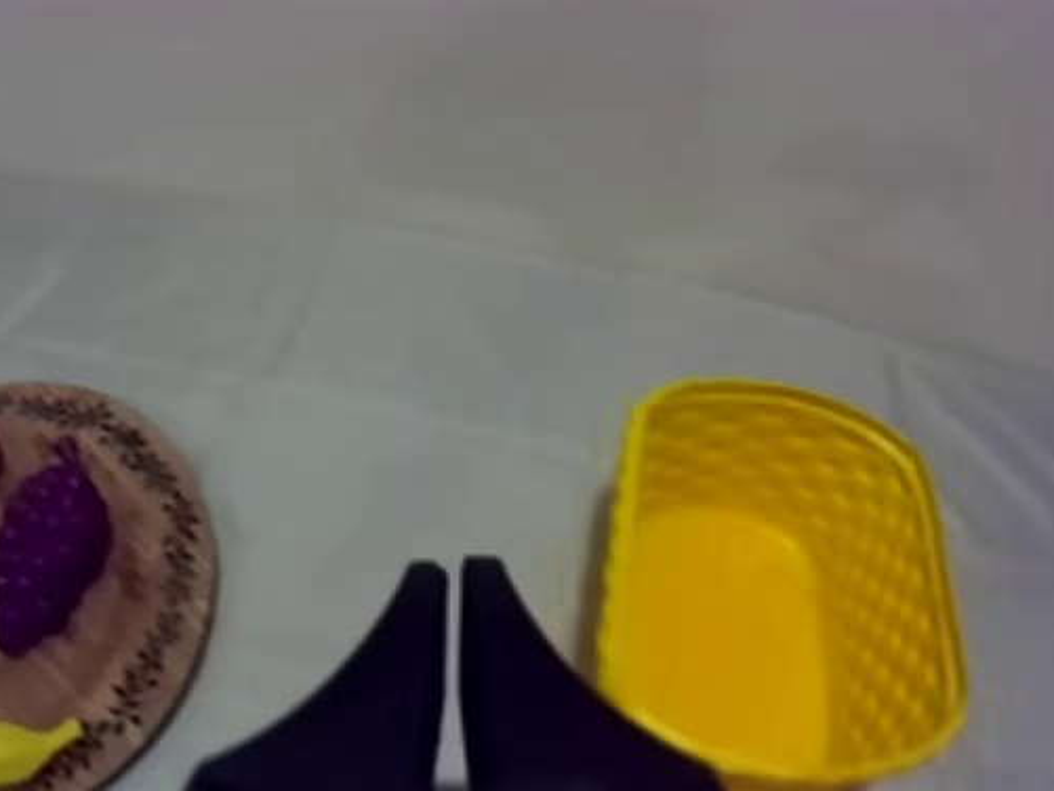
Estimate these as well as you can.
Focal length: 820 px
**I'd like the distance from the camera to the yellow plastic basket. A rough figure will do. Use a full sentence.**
Measured from the camera, the yellow plastic basket is 46 centimeters away.

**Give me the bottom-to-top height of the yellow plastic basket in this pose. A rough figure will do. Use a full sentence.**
The yellow plastic basket stands 11 centimeters high.

